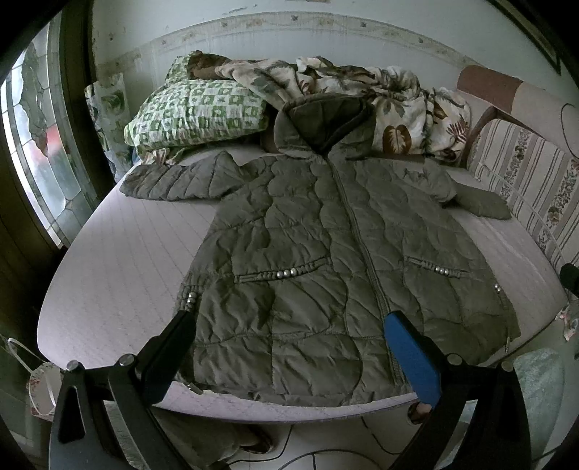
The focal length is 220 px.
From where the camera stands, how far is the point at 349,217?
40.6 cm

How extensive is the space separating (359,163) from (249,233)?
15.60 inches

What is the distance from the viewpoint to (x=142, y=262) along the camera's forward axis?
352 mm

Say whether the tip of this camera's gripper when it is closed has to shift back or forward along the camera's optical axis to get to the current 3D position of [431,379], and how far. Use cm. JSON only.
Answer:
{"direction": "back", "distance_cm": 7.3}

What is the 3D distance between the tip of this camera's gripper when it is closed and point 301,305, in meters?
0.138

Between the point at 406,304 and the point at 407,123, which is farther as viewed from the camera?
the point at 407,123

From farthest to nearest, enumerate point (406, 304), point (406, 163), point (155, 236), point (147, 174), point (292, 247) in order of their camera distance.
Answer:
point (406, 163) → point (147, 174) → point (155, 236) → point (292, 247) → point (406, 304)

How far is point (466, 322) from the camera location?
9.26 inches

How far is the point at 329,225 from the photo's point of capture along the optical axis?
0.380 meters

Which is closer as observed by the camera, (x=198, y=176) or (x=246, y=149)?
(x=198, y=176)

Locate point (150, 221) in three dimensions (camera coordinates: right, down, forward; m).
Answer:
(-0.317, -0.063, 0.440)

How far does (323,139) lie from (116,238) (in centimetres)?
61.3

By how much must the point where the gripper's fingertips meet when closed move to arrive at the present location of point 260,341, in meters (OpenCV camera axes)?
(-0.031, 0.067, 0.097)

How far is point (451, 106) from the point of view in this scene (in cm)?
61.0

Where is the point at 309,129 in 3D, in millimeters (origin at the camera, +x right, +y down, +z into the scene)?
(58, -334, 562)

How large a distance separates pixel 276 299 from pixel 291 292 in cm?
2.2

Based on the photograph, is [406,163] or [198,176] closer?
[198,176]

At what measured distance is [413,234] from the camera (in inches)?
14.39

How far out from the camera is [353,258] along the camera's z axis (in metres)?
0.320

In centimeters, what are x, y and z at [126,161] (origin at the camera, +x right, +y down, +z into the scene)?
(-77.0, -41.4, 79.0)

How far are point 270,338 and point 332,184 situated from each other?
0.369m

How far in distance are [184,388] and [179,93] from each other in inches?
32.08

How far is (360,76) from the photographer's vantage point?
2.038 ft

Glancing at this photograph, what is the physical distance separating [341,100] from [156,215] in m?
0.532

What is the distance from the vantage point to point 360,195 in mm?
461

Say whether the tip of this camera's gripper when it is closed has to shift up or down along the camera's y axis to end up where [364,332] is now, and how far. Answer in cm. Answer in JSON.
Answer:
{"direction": "down", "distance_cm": 6.1}

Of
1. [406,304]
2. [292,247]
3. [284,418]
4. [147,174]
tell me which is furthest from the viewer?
[147,174]
